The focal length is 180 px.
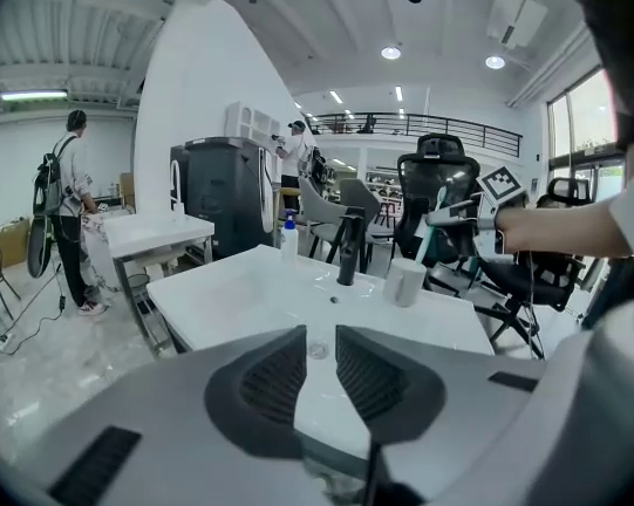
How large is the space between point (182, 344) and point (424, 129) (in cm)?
641.8

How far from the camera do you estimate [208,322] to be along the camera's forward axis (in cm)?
27.4

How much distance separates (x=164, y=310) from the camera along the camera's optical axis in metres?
0.263

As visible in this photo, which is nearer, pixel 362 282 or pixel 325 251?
pixel 362 282

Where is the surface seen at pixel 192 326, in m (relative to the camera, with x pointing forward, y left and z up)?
(0.253, 0.208, -0.127)

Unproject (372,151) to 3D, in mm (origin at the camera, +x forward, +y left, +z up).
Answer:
(4974, -1773, 3231)

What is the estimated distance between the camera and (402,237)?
116.3cm

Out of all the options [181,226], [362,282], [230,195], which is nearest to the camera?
[362,282]

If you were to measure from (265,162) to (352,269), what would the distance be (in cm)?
133.8

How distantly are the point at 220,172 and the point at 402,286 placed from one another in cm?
129.1

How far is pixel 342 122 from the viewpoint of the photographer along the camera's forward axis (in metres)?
5.179

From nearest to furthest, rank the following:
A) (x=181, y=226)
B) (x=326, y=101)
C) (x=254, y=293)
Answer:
(x=254, y=293)
(x=181, y=226)
(x=326, y=101)

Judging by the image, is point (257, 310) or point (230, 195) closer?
point (257, 310)

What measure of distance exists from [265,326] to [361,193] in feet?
3.740

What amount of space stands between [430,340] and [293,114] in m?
4.221

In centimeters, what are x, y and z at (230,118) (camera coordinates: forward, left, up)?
(194.5, 124.0, 188.1)

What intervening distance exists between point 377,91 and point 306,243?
6.359 meters

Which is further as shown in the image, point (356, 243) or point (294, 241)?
point (294, 241)

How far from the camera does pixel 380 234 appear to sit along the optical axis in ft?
4.383

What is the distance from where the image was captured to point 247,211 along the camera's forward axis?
50.90 inches

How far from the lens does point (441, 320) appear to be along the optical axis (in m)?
0.333

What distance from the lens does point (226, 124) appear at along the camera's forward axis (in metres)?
1.988

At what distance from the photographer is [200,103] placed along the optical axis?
1529mm
